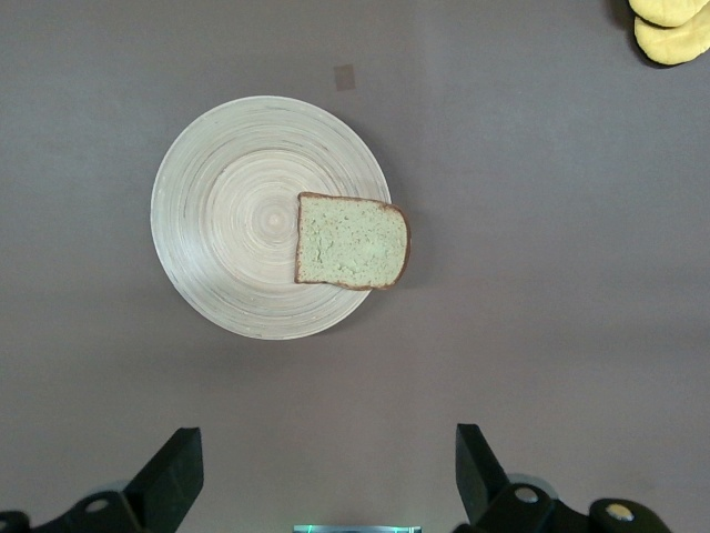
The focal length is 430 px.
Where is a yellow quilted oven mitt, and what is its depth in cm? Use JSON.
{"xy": [671, 21], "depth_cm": 48.5}
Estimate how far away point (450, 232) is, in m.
0.56
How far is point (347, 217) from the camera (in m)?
0.52
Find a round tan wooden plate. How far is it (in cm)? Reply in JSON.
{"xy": [227, 212], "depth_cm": 56.2}
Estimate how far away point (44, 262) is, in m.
0.59
